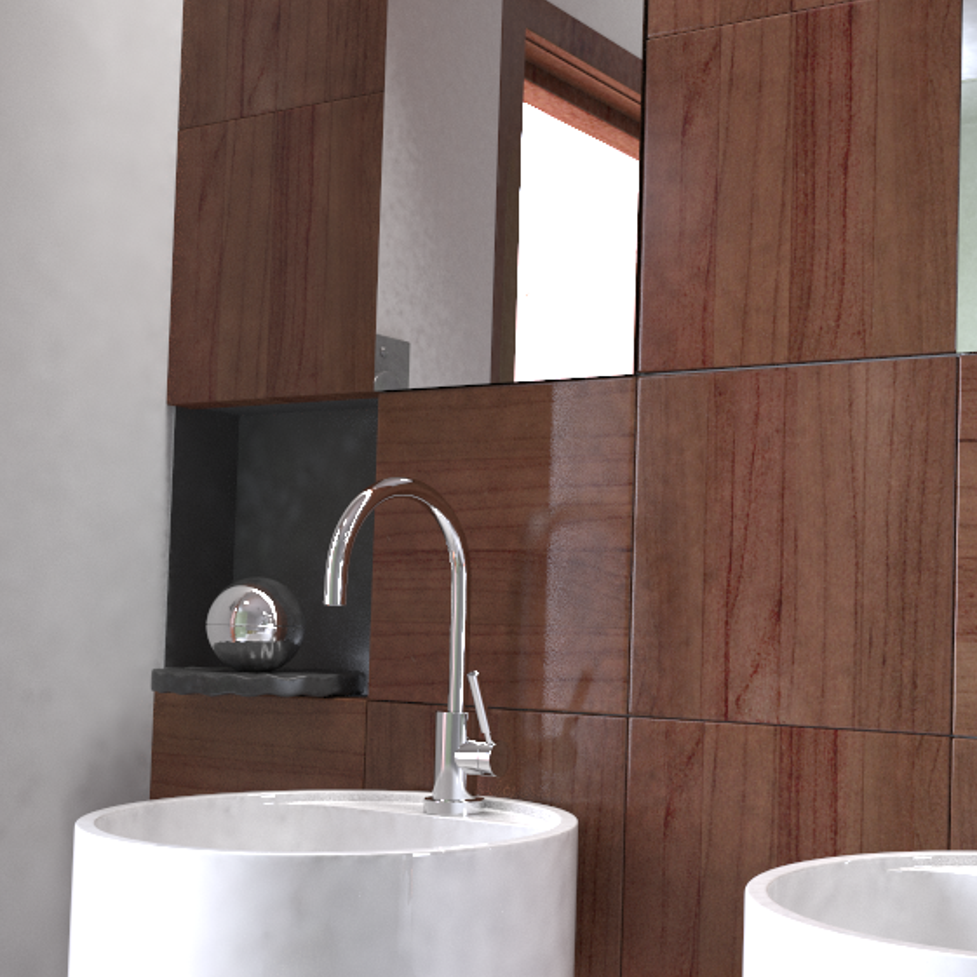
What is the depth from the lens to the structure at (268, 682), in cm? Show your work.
Opposite edges: (151, 679), (360, 686)
Real size across the line of sight ≈ 22.5 cm
Size in pixels = √((360 − 151)² + (686 − 679)²) = 209 px
Focal length ≈ 1540 px
Distance = focal length × real size ÷ size in pixels = 1540 × 22.5 ÷ 209 = 165.8 cm
